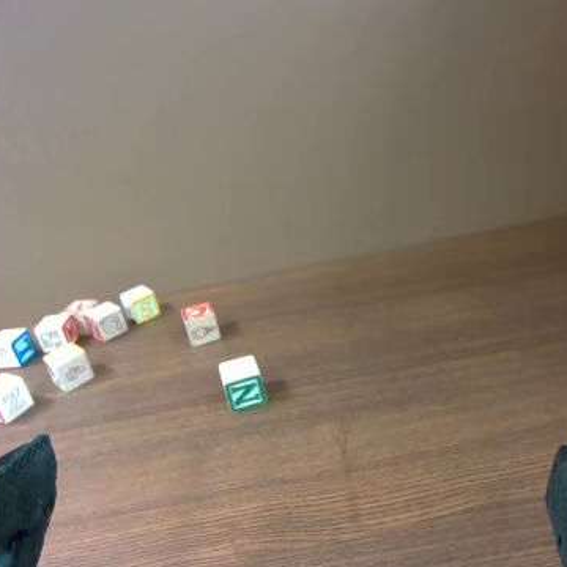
Width of the animal cube at pixel column 238, row 370 please.
1.2in.
Work out how far the animal cube at pixel column 238, row 370 is from the camera's viewpoint.
16.0in.
Estimate how far from the lens the bird cube at pixel column 3, row 399 is.
17.1in.
